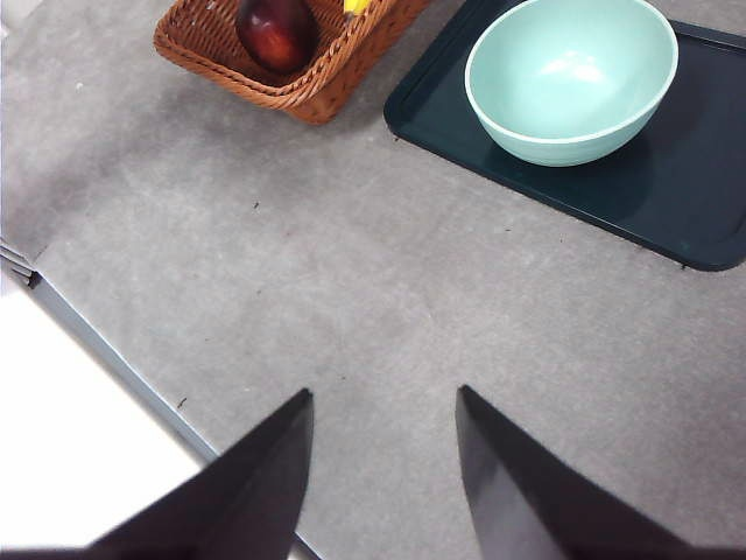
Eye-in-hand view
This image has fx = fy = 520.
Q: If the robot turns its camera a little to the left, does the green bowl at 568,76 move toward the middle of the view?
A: No.
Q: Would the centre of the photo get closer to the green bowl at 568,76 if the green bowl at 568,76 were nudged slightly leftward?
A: Yes.
